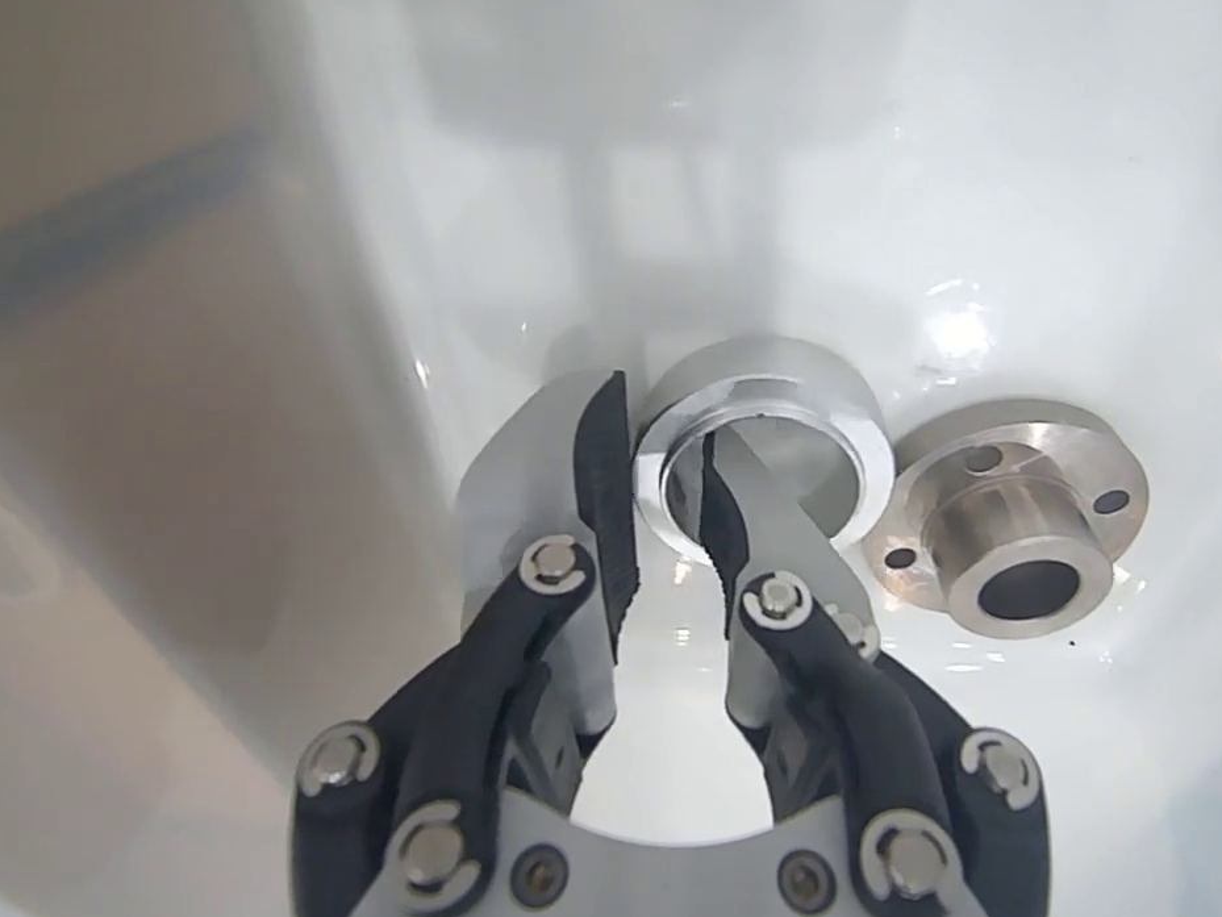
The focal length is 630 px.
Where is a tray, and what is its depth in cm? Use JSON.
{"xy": [1037, 66], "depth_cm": 8.4}
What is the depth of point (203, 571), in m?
0.08
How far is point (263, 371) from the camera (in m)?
0.09
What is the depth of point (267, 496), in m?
0.10
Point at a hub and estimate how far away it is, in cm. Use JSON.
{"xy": [1014, 538], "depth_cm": 11.0}
